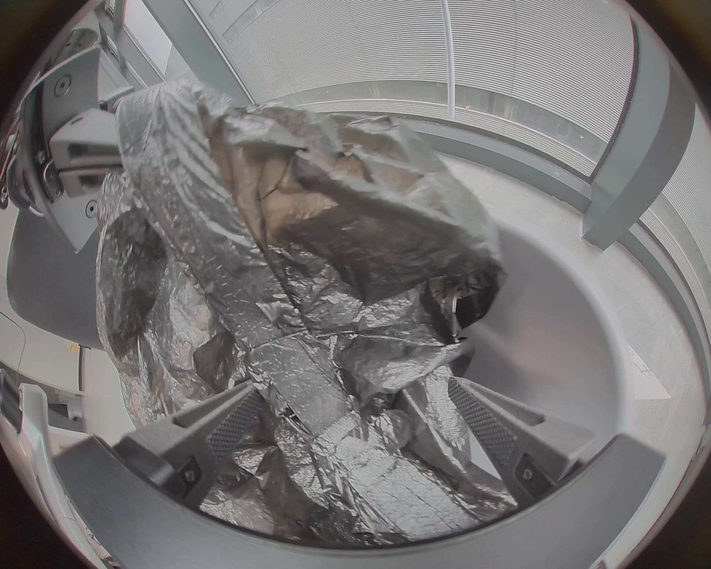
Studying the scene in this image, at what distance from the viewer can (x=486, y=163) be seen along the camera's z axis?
1.185 feet

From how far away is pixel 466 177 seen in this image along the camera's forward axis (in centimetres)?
36.7

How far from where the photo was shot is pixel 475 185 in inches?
13.85

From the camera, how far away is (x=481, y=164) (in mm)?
370

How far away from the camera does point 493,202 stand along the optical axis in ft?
1.07

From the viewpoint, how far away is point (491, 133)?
1.105 ft
